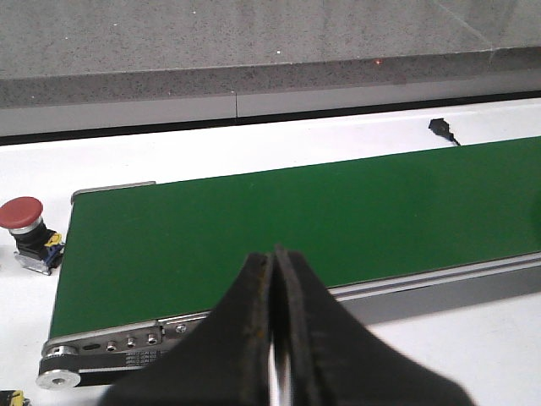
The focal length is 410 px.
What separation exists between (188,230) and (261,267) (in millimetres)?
278

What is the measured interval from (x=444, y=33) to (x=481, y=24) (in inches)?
3.26

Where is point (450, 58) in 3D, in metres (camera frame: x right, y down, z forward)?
(0.253, -0.177, 0.590)

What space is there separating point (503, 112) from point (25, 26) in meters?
0.73

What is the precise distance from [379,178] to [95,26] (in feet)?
1.54

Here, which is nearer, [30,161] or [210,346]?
[210,346]

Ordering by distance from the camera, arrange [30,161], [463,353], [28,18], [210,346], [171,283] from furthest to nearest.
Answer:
1. [28,18]
2. [30,161]
3. [463,353]
4. [171,283]
5. [210,346]

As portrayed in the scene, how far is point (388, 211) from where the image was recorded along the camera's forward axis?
1.295ft

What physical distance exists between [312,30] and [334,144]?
185 mm

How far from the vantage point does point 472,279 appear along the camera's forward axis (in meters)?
0.36

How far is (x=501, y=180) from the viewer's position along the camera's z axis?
0.43m

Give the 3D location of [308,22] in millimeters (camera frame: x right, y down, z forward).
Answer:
(57, -252, 648)

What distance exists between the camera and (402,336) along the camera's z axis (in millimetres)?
376

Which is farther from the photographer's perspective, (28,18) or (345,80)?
(28,18)

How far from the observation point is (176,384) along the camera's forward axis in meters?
0.06

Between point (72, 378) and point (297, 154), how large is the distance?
37.0 cm

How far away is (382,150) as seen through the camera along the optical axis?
57.2cm

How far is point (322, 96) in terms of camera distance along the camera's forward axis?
608 millimetres

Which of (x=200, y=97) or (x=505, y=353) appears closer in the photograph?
(x=505, y=353)

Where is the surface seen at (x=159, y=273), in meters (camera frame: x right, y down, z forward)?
(-0.091, 0.073, 0.339)

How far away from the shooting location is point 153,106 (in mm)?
568

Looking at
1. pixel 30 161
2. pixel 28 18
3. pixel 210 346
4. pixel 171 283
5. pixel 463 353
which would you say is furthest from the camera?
pixel 28 18

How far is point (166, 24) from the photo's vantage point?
626 mm
